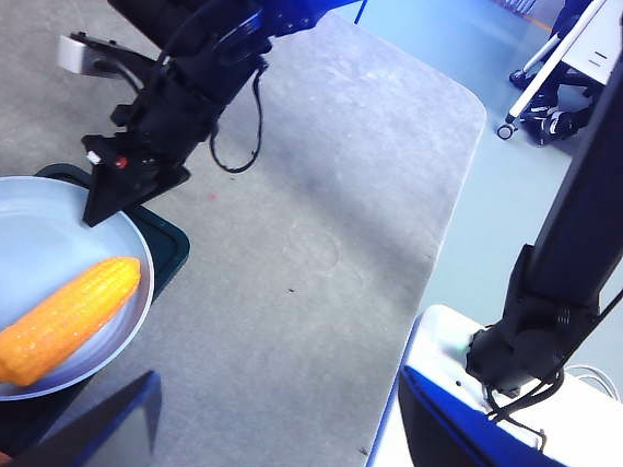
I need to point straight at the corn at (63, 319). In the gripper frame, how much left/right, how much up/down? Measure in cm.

left 16.5; down 10.1

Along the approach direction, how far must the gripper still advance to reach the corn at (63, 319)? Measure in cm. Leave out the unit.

23.2

